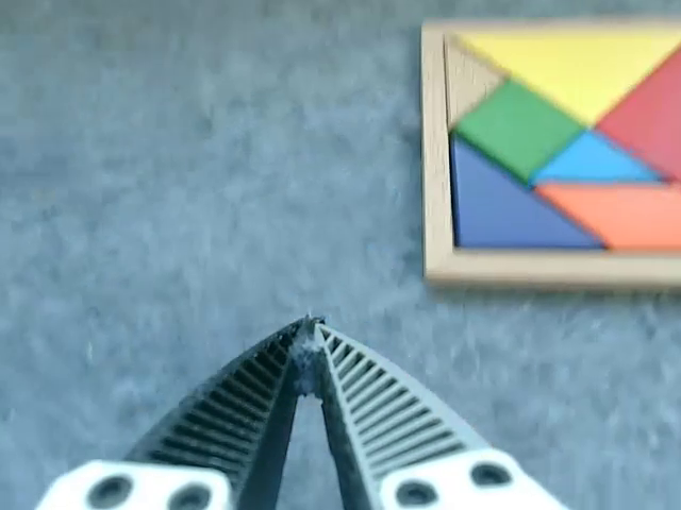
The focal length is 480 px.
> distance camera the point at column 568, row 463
14.2 cm
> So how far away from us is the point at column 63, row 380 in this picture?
16.4 cm
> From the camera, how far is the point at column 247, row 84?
21.1 cm
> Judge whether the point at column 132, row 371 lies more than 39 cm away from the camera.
no
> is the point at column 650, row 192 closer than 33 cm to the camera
yes
